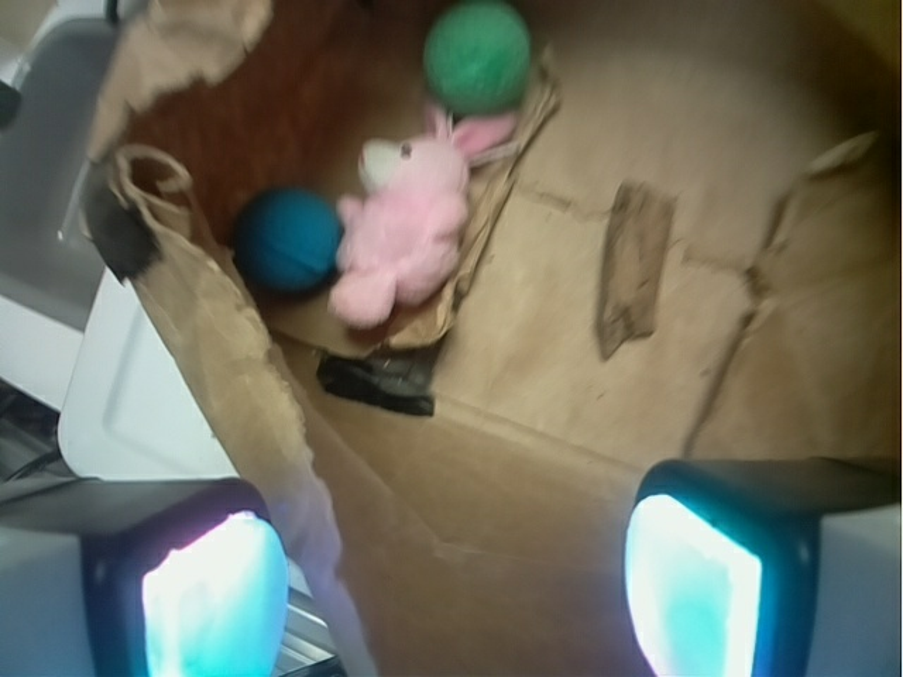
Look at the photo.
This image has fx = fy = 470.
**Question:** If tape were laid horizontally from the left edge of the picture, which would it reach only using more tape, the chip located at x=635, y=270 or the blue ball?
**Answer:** The chip.

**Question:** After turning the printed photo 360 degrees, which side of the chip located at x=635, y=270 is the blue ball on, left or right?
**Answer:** Left.

